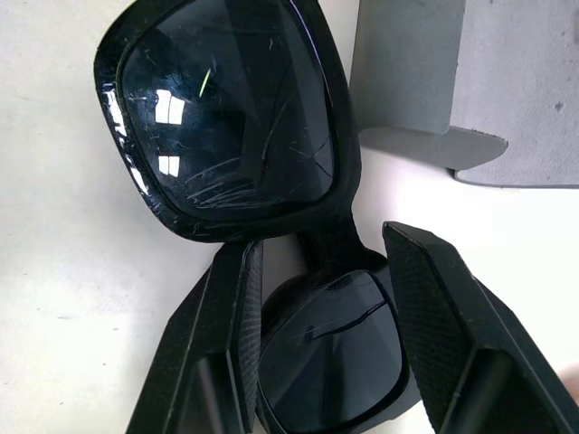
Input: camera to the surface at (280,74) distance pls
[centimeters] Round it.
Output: 9 centimeters, roughly.
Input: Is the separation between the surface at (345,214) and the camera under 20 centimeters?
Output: Yep
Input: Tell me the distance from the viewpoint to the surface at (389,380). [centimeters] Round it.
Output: It's 12 centimeters away.
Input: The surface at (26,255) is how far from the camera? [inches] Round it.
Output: It's about 3 inches away.
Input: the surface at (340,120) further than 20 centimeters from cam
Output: Nope
